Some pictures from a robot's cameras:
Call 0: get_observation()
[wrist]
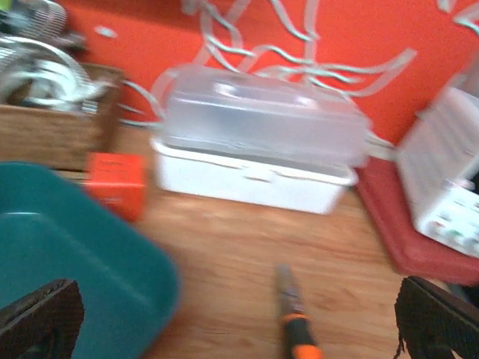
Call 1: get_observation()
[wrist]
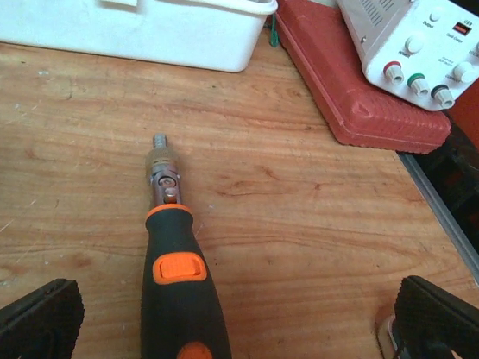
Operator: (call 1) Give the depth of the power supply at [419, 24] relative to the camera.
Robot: Close to 25.6 cm.
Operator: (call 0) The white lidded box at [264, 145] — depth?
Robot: The camera is 41.2 cm from the white lidded box at [264, 145].
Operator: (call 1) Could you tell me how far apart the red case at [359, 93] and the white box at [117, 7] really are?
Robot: About 21.0 cm.
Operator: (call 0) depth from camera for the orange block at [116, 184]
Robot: 35.5 cm.
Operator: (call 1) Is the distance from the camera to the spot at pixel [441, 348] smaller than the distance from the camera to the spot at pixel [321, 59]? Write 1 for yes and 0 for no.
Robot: 1
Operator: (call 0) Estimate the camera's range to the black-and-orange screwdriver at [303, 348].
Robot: About 28.7 cm.
